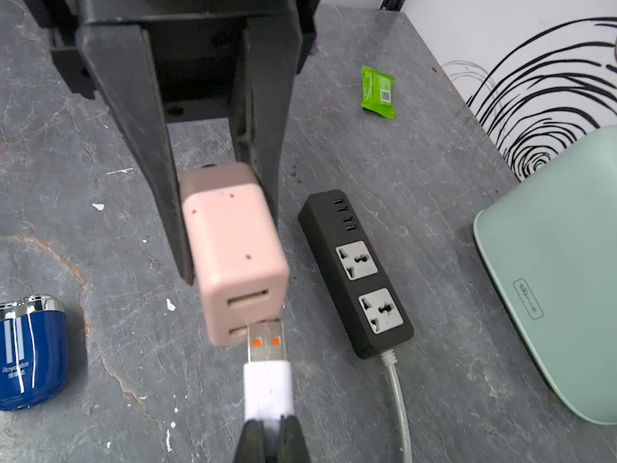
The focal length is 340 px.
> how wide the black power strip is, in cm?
6 centimeters
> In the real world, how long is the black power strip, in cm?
16 centimeters
